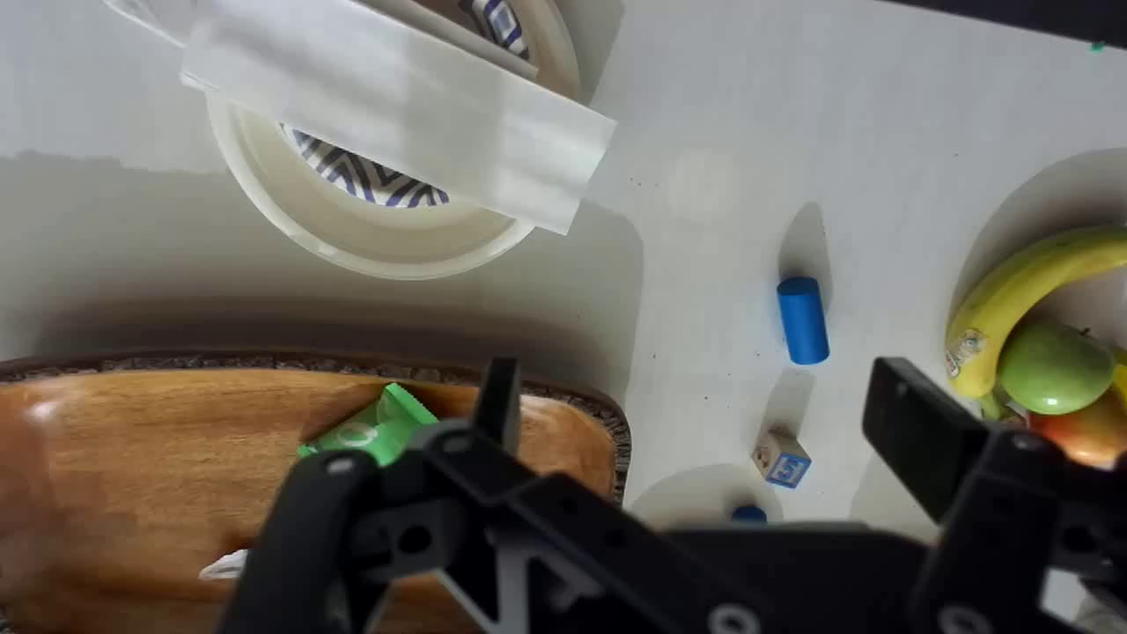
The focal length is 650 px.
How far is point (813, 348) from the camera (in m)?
0.472
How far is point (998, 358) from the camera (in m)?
0.489
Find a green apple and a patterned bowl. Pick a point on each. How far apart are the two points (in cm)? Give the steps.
Green apple: at (1054, 364), depth ≈ 47.5 cm
Patterned bowl: at (381, 186), depth ≈ 41.1 cm
Difference in the image plane ≈ 49.0 cm
Depth difference = 47.5 - 41.1 = 6.4 cm
Total distance = √(difference in the image plane² + depth difference²) = √(49.0² + 6.4²) = 49.4 cm
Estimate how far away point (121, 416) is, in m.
0.475
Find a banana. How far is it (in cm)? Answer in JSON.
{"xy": [1078, 254], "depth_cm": 46.7}
